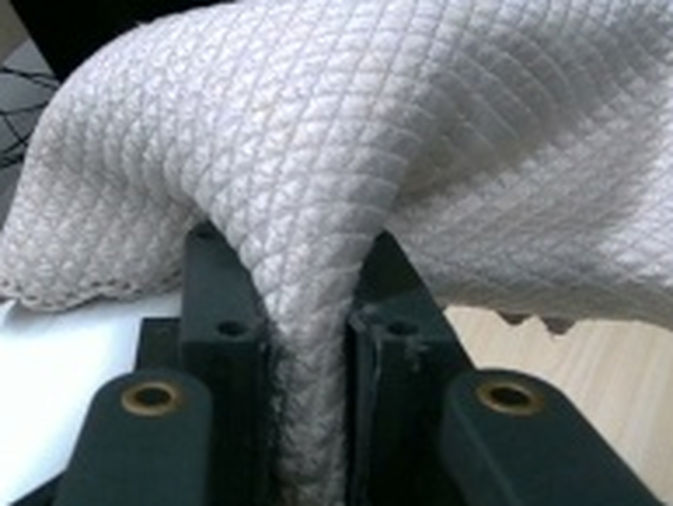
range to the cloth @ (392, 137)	9 cm
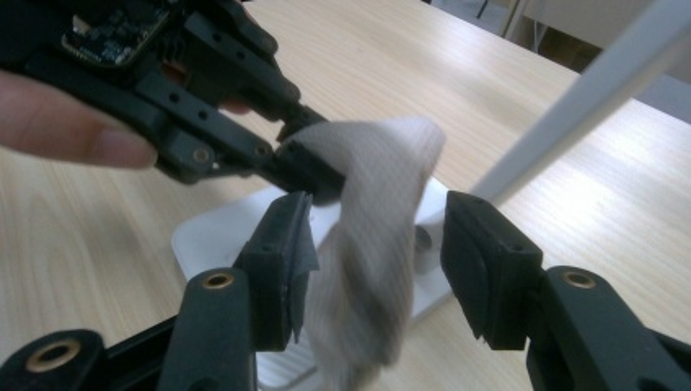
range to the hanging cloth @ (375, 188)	12 cm
